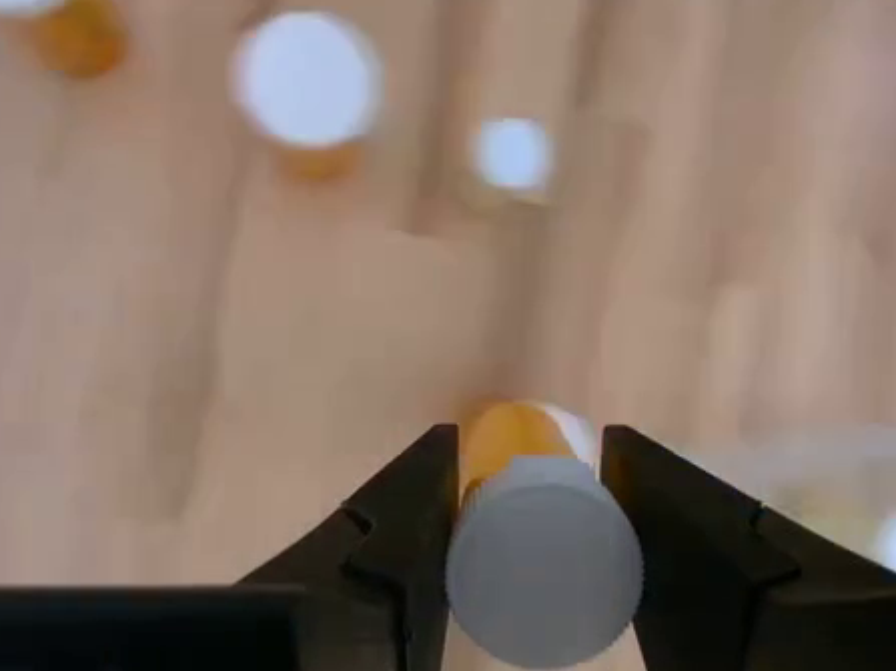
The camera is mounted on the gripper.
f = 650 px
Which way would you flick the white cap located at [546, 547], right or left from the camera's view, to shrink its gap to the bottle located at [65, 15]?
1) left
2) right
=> 1) left
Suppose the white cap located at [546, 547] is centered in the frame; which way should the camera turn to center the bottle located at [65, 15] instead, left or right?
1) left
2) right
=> 1) left
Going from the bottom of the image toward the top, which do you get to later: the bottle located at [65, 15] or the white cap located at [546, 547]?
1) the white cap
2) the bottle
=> 2) the bottle
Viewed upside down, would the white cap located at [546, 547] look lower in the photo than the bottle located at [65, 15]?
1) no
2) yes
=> 1) no
